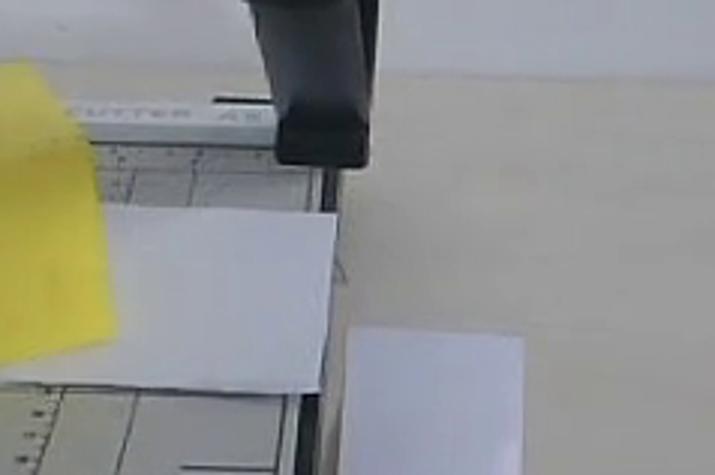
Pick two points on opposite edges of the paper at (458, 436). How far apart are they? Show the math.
True size ≈ 5.4 cm
Opposite edges: (343, 430), (520, 440)
Size in pixels = √((520 − 343)² + (440 − 430)²) = 177 px
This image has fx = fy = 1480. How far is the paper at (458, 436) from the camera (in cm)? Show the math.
Depth = focal length × true size / size in pixels = 1480 × 5.4 / 177 = 45.2 cm
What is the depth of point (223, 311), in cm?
43.2
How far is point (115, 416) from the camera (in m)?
0.39
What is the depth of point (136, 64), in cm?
67.3
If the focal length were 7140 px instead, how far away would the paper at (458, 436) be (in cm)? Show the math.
Depth = focal length × true size / size in pixels = 7140 × 5.4 / 177 = 217.8 cm
